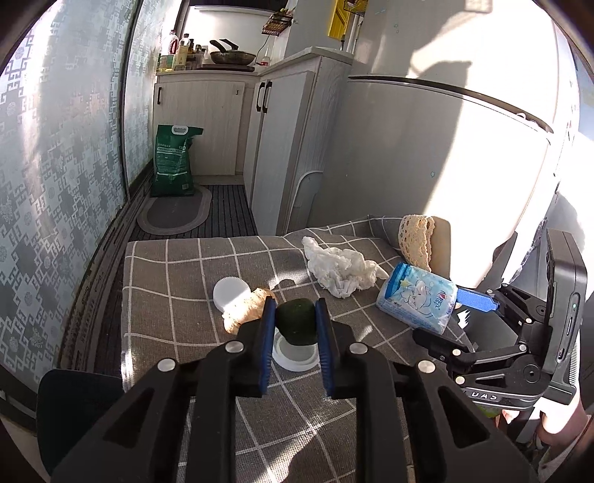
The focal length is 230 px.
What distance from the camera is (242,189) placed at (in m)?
1.37

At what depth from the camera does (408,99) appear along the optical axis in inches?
9.25

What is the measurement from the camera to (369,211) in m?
0.35

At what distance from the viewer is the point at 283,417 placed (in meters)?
0.10

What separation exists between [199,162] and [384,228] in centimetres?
127.4

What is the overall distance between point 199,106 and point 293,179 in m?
0.94

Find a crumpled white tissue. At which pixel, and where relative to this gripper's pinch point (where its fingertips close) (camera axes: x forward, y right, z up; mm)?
[341, 273], offset (74, 43, 10)

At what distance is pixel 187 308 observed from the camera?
0.16 m

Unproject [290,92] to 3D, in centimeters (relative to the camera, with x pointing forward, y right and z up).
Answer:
(50.0, -1.2, 40.4)

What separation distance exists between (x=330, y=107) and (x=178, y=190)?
1018 mm

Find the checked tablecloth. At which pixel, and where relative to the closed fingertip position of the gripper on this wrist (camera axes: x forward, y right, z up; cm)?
(167,297), offset (2.0, -9.6, -0.4)

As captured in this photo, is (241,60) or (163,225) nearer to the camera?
(163,225)

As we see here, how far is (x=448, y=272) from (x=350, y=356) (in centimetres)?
20.9

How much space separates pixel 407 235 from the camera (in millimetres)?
239

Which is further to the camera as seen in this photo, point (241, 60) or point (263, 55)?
point (263, 55)

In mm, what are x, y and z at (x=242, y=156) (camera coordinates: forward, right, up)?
(1299, -320, 552)

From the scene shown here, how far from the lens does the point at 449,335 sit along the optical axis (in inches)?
6.58

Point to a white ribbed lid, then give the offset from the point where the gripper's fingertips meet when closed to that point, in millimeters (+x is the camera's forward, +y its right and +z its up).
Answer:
[229, 293], offset (40, -50, -2)

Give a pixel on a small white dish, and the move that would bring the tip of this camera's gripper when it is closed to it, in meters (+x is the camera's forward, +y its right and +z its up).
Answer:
[293,358], offset (0.018, -0.001, -0.045)

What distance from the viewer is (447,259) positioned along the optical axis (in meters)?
0.21

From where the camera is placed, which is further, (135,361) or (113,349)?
(113,349)
